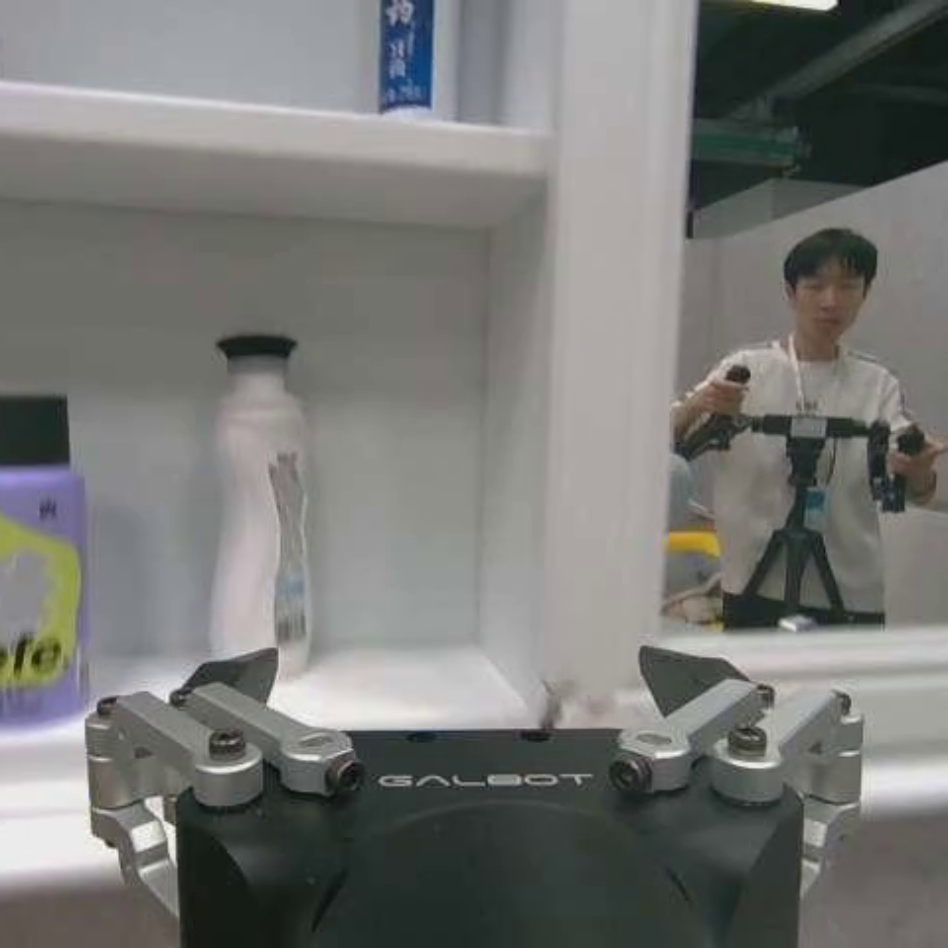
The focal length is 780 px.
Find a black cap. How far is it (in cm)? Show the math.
Location: (14, 429)
Opposite edges: (17, 395), (17, 465)
Apparent span = 465 - 395 = 70 px
Physical span ≈ 2.5 cm
Distance = focal length × physical span / apparent span = 780 × 2.5 / 70 = 27.9 cm
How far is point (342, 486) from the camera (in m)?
0.38
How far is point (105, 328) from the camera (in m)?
0.35
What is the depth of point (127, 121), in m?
0.26
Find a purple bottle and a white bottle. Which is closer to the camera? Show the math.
Purple bottle: pixel (18, 492), depth ≈ 27.2 cm
White bottle: pixel (261, 601), depth ≈ 32.6 cm
Comparison: 27.2 < 32.6
Answer: purple bottle
